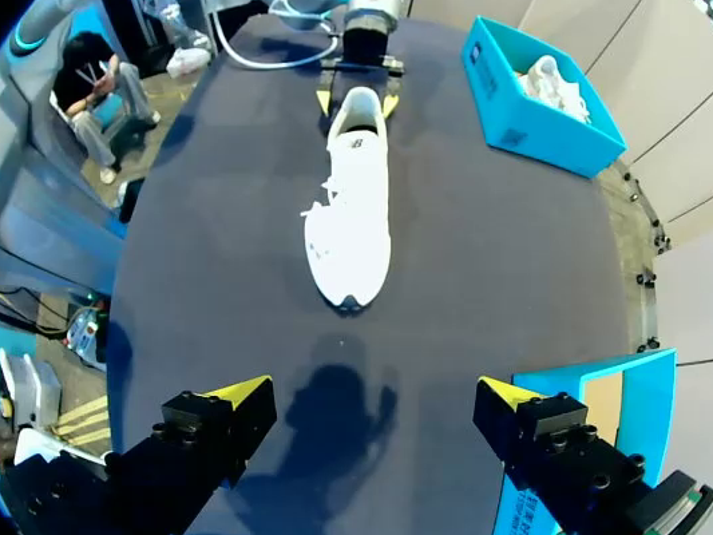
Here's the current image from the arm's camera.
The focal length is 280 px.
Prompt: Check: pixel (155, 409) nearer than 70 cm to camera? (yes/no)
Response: Yes.

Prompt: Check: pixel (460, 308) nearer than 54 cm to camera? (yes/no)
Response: Yes.

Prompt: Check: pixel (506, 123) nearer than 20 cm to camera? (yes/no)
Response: No.

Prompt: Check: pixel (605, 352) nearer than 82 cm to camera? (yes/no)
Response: Yes.

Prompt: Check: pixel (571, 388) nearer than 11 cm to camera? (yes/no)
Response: No.

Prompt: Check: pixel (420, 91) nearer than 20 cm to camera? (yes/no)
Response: No.

